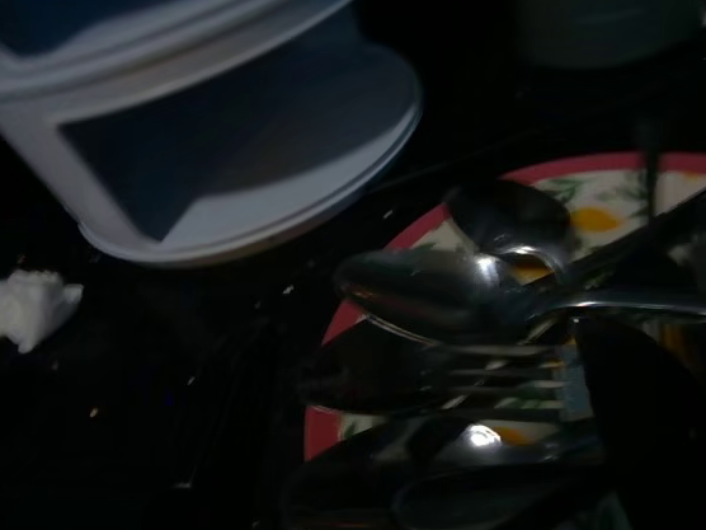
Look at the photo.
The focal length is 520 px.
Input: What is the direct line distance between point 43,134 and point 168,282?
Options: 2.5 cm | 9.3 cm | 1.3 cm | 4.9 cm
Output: 9.3 cm
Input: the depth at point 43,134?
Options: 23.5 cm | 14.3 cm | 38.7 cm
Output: 23.5 cm
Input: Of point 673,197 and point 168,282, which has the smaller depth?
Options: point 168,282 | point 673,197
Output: point 673,197
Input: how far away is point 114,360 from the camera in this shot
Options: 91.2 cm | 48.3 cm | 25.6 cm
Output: 25.6 cm
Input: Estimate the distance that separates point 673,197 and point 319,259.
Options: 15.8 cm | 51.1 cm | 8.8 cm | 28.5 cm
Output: 15.8 cm
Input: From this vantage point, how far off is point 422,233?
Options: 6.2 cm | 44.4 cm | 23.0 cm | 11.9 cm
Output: 23.0 cm
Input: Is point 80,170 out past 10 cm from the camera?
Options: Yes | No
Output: Yes
